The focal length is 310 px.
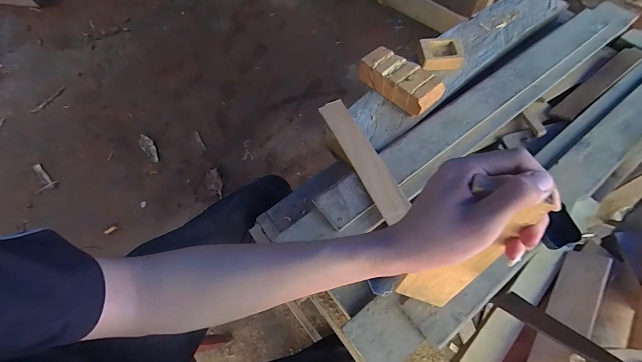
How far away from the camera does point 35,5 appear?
183.6 cm

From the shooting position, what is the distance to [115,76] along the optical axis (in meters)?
1.547

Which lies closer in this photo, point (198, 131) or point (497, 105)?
point (497, 105)

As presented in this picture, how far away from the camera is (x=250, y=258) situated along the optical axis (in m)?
0.303

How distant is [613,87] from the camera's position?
595 millimetres

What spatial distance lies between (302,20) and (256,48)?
1.075 feet

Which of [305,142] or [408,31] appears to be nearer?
[305,142]

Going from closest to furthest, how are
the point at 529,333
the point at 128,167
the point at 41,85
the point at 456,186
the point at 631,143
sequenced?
the point at 456,186 < the point at 529,333 < the point at 631,143 < the point at 128,167 < the point at 41,85

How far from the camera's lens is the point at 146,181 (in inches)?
50.88

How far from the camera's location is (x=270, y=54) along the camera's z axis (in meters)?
1.612

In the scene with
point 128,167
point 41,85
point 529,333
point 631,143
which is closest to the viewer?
point 529,333

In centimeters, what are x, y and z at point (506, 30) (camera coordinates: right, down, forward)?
(40.8, -33.2, 68.1)

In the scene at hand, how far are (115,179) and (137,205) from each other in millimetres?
173

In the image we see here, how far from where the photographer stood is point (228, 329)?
3.304ft

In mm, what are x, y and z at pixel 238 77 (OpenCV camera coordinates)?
(-416, -522, 1558)

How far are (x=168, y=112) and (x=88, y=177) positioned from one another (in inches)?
17.08

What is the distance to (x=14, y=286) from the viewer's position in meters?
0.226

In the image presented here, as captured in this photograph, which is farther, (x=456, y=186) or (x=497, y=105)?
(x=497, y=105)

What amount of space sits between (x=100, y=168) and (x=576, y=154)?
158.4cm

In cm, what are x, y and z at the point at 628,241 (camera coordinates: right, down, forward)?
(45.9, 9.0, 46.0)

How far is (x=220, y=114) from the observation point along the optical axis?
143.6 centimetres

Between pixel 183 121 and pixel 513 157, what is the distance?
4.766 feet

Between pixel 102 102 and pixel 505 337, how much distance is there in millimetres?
1790
